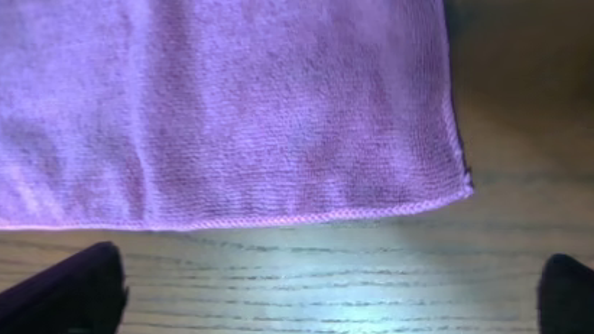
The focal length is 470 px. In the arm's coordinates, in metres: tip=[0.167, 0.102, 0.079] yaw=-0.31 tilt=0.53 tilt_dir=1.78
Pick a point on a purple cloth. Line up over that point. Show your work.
Purple cloth: at (175, 55)
Where the gripper would land: (393, 215)
Gap right in the image ≈ -0.096 m
Gap up in the image ≈ 0.064 m
Image right, in the arm's axes = (cos(yaw), sin(yaw)) = (cos(-0.31), sin(-0.31)) = (0.952, -0.305)
Image up, in the arm's axes = (-sin(yaw), cos(yaw)) = (0.305, 0.952)
Move = gap right × image right + gap up × image up = -0.096 × (0.952, -0.305) + 0.064 × (0.305, 0.952) = (-0.072, 0.090) m
Goal = tip + move = (0.167, 0.102) + (-0.072, 0.090) = (0.095, 0.192) m
Length of the move = √((-0.072)² + 0.090²) = 0.115 m
Lined up already (within 0.02 m)? 0.115 ≥ 0.02, so no
